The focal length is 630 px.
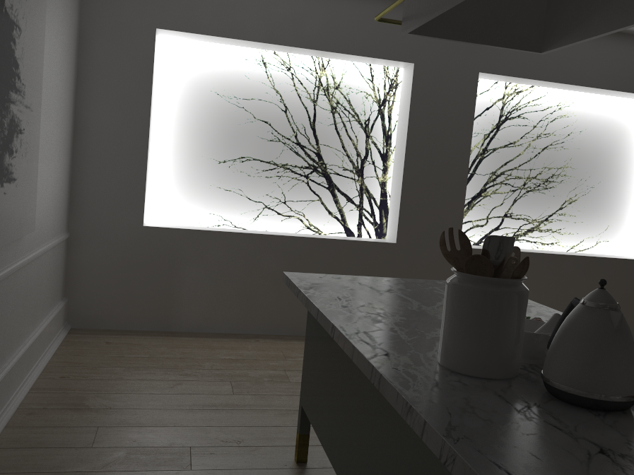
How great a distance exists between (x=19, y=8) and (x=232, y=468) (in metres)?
1.89

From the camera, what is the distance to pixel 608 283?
4.86 metres

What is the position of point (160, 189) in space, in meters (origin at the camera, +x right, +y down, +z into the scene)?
(-1.11, -0.34, 4.47)

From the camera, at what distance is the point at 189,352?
3.74 m

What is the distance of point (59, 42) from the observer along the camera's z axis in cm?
330

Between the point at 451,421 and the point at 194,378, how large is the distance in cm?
245

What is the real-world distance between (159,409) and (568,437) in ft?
7.16

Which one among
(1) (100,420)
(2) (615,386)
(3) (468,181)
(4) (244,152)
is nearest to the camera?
(2) (615,386)

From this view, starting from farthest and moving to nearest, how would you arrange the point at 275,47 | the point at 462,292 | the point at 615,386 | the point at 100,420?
the point at 275,47, the point at 100,420, the point at 462,292, the point at 615,386

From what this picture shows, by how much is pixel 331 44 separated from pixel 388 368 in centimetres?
330

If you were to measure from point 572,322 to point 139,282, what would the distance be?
132 inches

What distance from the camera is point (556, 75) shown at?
180 inches

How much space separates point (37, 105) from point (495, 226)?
3.57m

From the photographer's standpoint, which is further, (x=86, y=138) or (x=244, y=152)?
(x=244, y=152)

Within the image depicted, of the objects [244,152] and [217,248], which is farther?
[244,152]

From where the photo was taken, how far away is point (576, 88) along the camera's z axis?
475 centimetres

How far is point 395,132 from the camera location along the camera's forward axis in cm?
479

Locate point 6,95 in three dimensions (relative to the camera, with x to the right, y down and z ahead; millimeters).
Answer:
(-1108, -505, 2232)

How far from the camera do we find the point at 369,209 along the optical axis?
15.8 ft

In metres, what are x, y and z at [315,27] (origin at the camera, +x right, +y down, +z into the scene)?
(-0.01, -1.40, 4.17)

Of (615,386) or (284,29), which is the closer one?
(615,386)

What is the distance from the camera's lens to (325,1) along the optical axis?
13.6ft

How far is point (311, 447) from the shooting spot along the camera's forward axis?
258 cm
